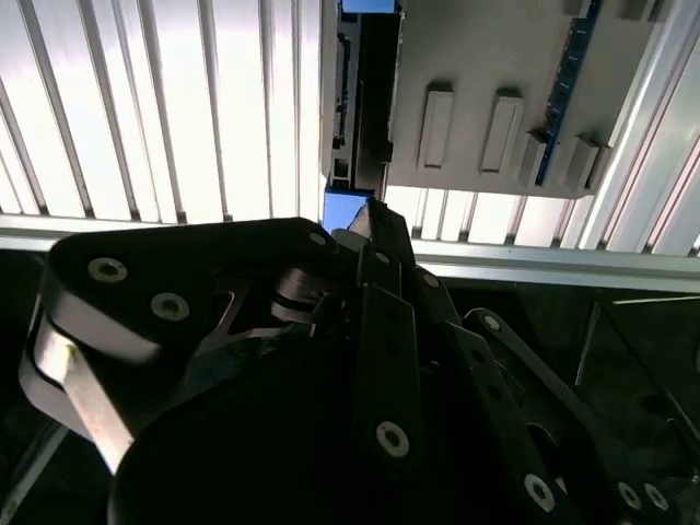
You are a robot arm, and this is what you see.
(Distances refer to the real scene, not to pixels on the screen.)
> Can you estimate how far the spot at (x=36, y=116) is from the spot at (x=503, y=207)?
14.4 in
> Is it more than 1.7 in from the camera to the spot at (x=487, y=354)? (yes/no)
yes
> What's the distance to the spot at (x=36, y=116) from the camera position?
12.6 in
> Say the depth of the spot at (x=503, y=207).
13.7 in
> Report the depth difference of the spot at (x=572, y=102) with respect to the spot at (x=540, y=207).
-2.0 in
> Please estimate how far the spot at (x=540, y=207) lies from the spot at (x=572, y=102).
3.3 in
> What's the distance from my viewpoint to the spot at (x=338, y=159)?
6.8 in
